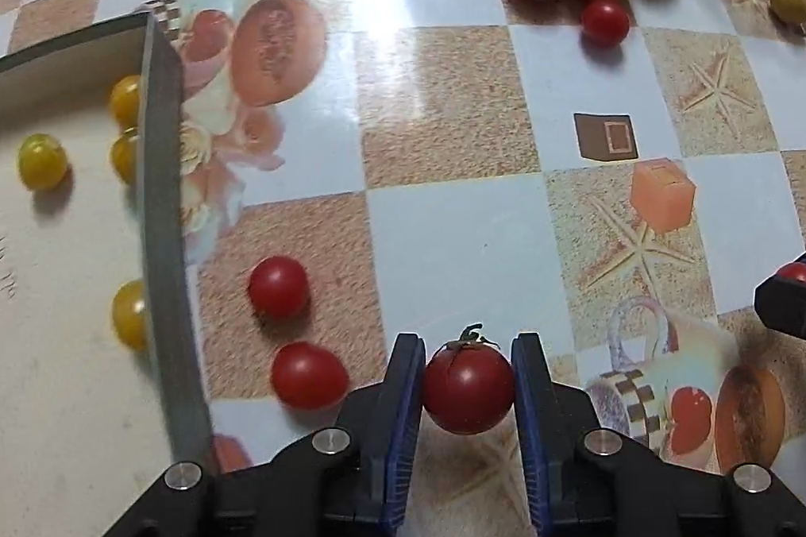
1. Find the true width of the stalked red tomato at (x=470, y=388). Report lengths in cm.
2.2 cm
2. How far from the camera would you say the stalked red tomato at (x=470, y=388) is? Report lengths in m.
0.105 m
